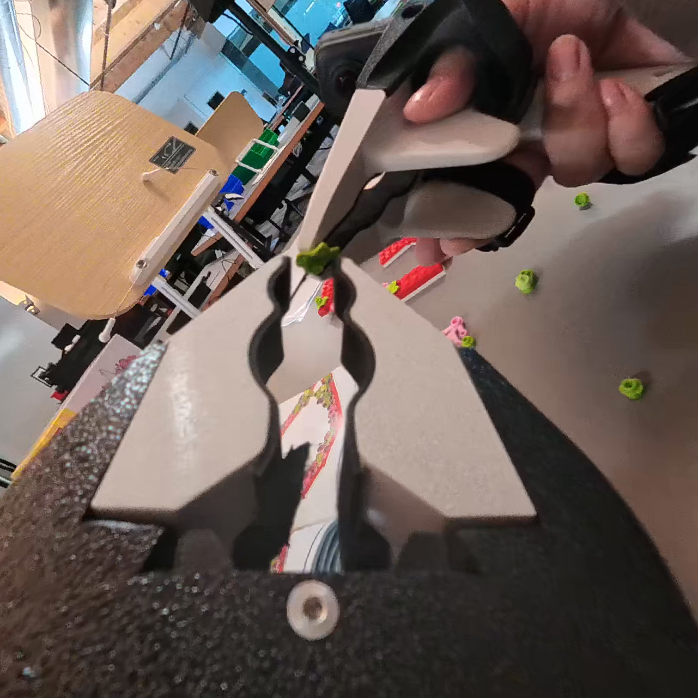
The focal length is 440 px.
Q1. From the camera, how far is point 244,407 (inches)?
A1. 3.2 inches

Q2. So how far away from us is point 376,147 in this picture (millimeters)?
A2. 146 millimeters

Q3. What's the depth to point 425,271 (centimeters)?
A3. 32.5 centimeters

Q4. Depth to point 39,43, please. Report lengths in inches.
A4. 137.3 inches

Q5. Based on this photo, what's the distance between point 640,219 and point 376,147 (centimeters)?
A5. 15.3 centimeters

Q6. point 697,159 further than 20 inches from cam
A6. No

